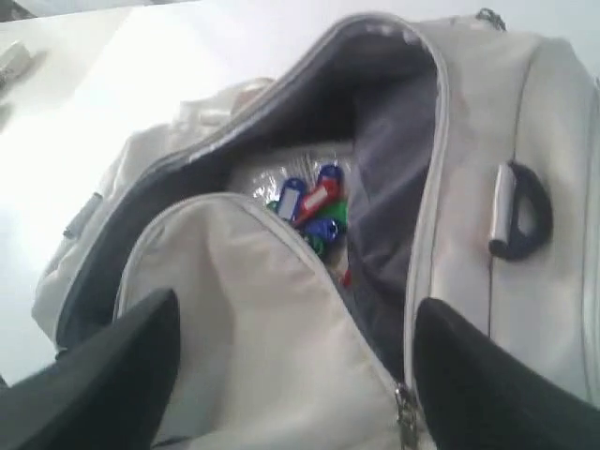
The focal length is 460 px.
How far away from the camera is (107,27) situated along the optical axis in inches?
45.77

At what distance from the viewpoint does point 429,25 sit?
30.1 cm

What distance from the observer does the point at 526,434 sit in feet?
0.22

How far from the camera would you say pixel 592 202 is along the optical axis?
217 millimetres

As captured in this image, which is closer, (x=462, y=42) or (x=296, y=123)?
(x=462, y=42)

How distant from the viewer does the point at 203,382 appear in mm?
327

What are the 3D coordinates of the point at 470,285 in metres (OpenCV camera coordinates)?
(0.081, 0.038, 0.220)

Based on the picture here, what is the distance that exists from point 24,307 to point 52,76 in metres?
0.69

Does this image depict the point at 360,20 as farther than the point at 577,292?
Yes

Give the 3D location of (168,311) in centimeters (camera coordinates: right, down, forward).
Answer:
(-3.0, 2.4, 10.6)

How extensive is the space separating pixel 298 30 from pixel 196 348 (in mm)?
551

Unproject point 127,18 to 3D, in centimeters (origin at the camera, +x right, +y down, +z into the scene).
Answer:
(-41.5, -45.3, 112.8)

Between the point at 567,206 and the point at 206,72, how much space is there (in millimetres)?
708

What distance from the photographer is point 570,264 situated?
0.668 feet

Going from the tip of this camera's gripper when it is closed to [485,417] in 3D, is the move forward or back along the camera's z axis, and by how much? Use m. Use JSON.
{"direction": "back", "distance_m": 0.040}

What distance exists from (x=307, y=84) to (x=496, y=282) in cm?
20.6

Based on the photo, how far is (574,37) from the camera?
0.46m

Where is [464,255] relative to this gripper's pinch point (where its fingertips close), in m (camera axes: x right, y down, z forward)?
(0.082, -0.007, 0.107)

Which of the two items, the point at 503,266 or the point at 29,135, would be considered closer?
the point at 503,266

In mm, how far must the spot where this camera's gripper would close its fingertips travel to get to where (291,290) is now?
189

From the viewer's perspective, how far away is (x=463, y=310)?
0.21 meters

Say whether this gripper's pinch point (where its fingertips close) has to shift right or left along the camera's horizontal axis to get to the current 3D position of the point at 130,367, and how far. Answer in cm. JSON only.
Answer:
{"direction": "left", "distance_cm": 3.1}

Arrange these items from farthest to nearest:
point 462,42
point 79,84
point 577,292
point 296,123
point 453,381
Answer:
1. point 79,84
2. point 296,123
3. point 462,42
4. point 577,292
5. point 453,381

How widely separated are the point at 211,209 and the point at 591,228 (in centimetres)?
22.3

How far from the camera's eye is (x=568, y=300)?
19.9 cm

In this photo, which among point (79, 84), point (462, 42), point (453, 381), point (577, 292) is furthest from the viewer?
point (79, 84)

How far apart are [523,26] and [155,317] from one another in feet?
1.74
